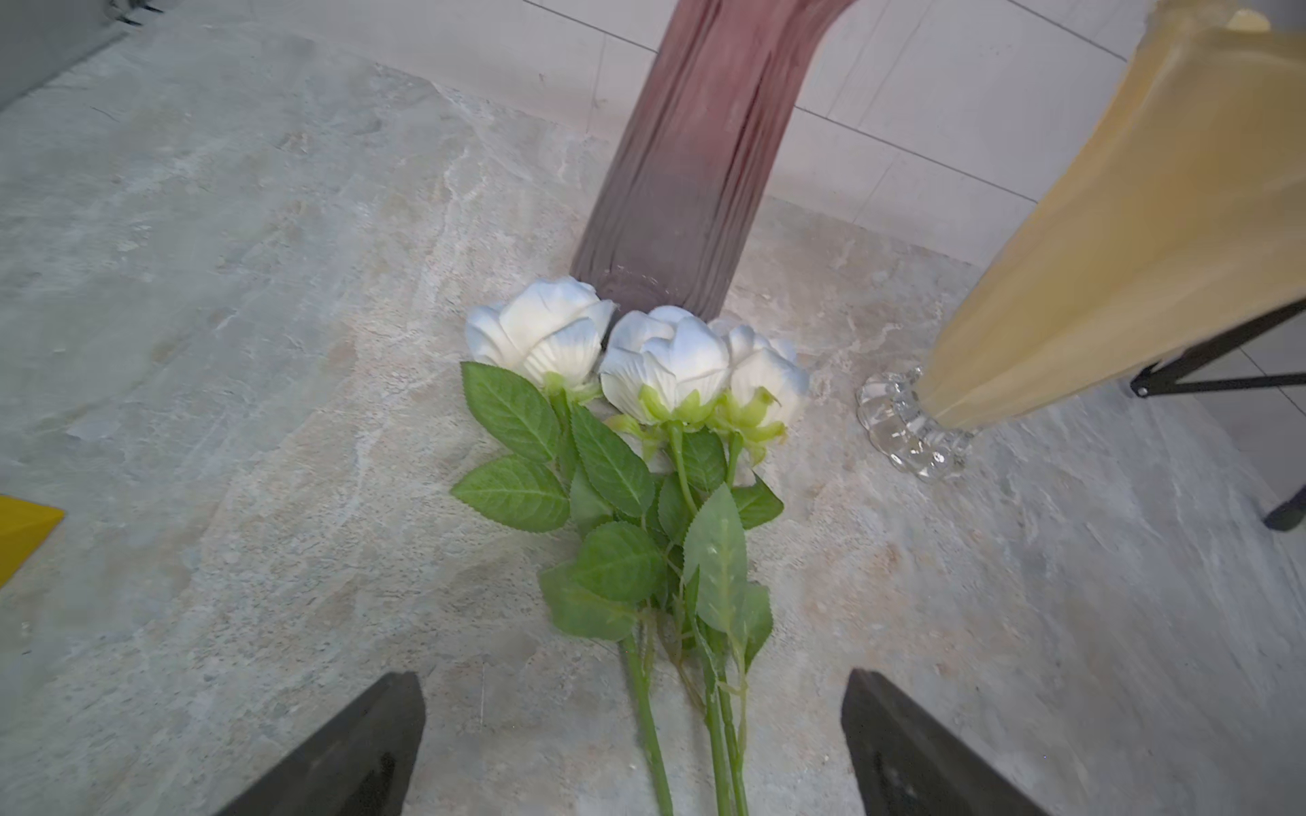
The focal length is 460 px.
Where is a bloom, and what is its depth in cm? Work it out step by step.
Location: (537, 335)
Edge pixels: (492, 306), (599, 349)
Size in pixels = √((599 - 492)² + (349 - 306)²) = 115 px
Real size ≈ 5.6 cm
Distance from the camera = focal length · real size / size in pixels = 460 · 5.6 / 115 = 22.4 cm
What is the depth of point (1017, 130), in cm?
47.1
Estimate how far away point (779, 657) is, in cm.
22.3
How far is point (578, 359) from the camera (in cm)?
23.3
